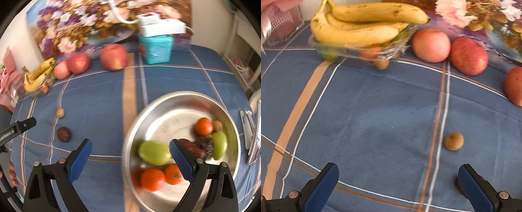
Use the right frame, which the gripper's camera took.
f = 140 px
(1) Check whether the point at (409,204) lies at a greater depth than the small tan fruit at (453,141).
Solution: no
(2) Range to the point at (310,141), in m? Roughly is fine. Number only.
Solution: 0.18
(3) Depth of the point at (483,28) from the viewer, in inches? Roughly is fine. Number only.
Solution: 9
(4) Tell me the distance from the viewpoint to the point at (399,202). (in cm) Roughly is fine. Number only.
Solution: 15
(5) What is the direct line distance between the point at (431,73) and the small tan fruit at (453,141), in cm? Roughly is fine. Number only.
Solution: 13
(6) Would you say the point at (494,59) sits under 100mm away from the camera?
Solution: no
